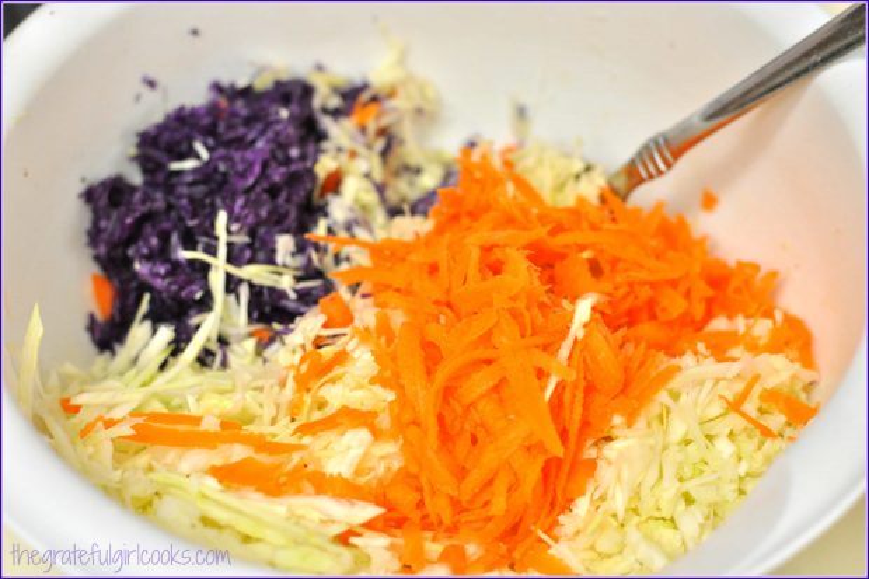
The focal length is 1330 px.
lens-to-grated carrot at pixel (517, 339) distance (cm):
31.8
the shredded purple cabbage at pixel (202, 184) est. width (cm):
8.2
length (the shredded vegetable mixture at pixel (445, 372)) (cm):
19.4
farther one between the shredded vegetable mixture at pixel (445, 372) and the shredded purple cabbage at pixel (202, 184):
shredded purple cabbage
